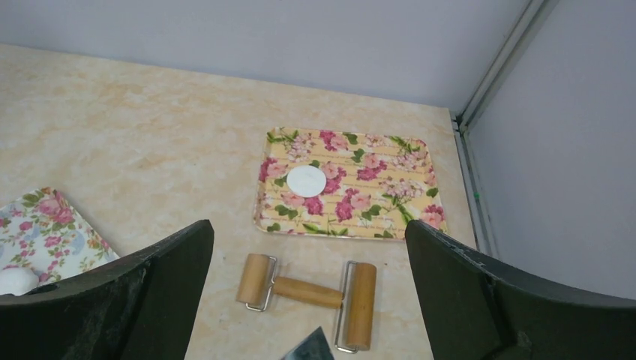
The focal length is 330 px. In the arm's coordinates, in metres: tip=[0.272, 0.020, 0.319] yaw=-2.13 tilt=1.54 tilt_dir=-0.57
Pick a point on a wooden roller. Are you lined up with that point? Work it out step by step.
Wooden roller: at (363, 288)
Where the gripper would land if lowered vertically: (289, 357)
Gap right in the image ~ 0.092 m
Gap up in the image ~ 0.076 m
Image right, in the arm's axes = (cos(yaw), sin(yaw)) = (cos(-2.13), sin(-2.13)) = (-0.531, -0.848)
Image up, in the arm's axes = (-sin(yaw), cos(yaw)) = (0.848, -0.531)
Move = gap right * image right + gap up * image up = 0.092 * (-0.531, -0.848) + 0.076 * (0.848, -0.531) = (0.016, -0.118) m
Target = tip + move = (0.272, 0.020) + (0.016, -0.118) = (0.288, -0.098) m
Length of the move = sqrt(0.016**2 + (-0.118)**2) = 0.119 m
Lined up (within 0.02 m)? 0.119 >= 0.02, so no
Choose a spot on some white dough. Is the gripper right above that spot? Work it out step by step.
White dough: at (19, 279)
Where the gripper would land if lowered vertically: (289, 357)
Gap right in the image ~ -0.331 m
Gap up in the image ~ 0.074 m
Image right, in the arm's axes = (cos(yaw), sin(yaw)) = (cos(-2.13), sin(-2.13)) = (-0.531, -0.848)
Image up, in the arm's axes = (-sin(yaw), cos(yaw)) = (0.848, -0.531)
Move = gap right * image right + gap up * image up = -0.331 * (-0.531, -0.848) + 0.074 * (0.848, -0.531) = (0.239, 0.241) m
Target = tip + move = (0.272, 0.020) + (0.239, 0.241) = (0.511, 0.261) m
Length of the move = sqrt(0.239**2 + 0.241**2) = 0.339 m
Lined up (within 0.02 m)? 0.339 >= 0.02, so no
